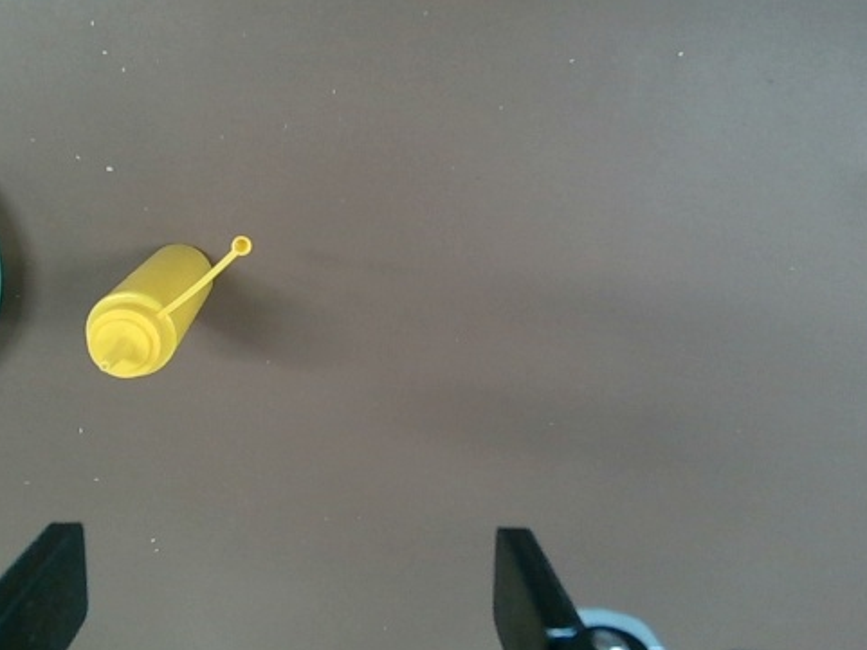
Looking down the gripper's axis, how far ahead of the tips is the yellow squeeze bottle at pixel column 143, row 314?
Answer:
20.0 cm
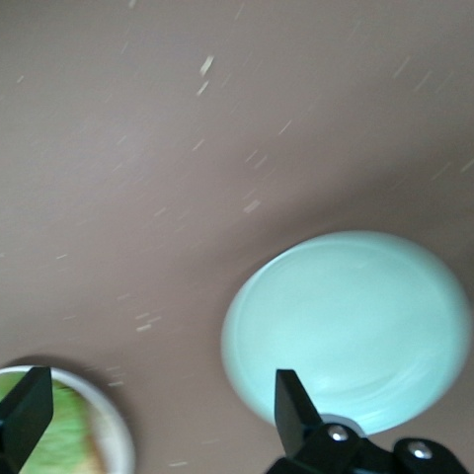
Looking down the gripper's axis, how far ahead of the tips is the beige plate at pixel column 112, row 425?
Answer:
22.8 cm
